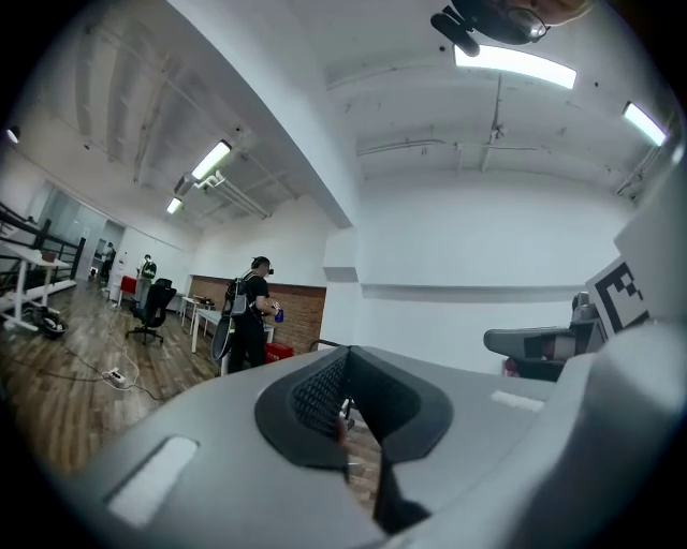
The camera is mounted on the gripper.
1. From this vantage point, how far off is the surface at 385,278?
3501 millimeters
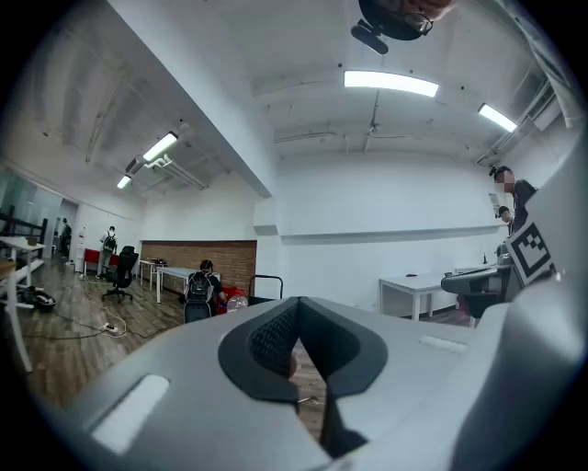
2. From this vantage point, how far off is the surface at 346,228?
4150 millimeters
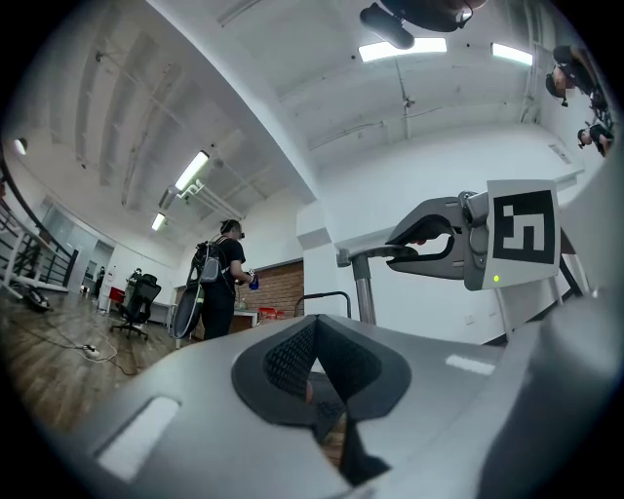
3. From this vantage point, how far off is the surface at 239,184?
5406 millimeters
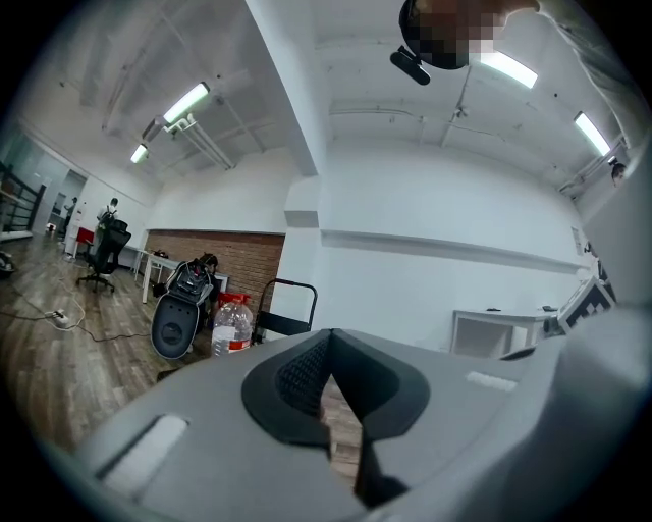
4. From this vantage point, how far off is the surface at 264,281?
3716 millimeters
